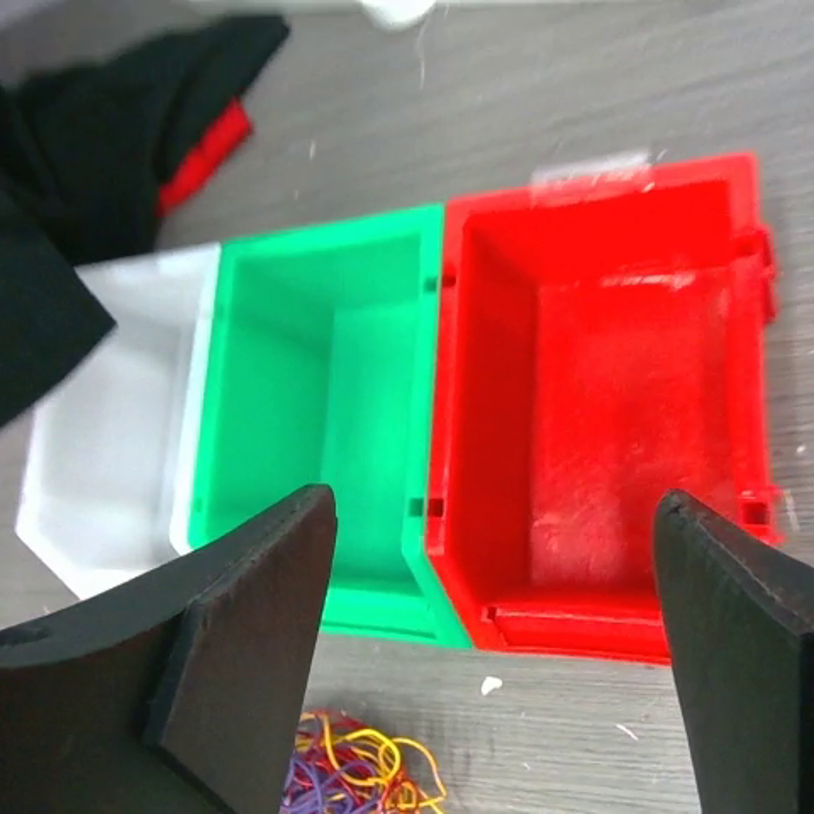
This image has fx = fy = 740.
Q1. Tool tip moves 30 centimeters along its heading. Still short of the white bin at (107,424) afterwards? Return a boolean.
A1. False

Q2. What is the depth value of the green bin at (285,375) (centimeters)?
A2. 37.0 centimeters.

Q3. I'd like the distance from the camera to the red bin at (592,375). In centimeters, please.
A3. 33.9 centimeters.

Q4. Do we move right or left to line up with the green bin at (285,375)?
A4. Left.

Q5. Please say if the white bin at (107,424) is on the left or right of the tool.
A5. Left.

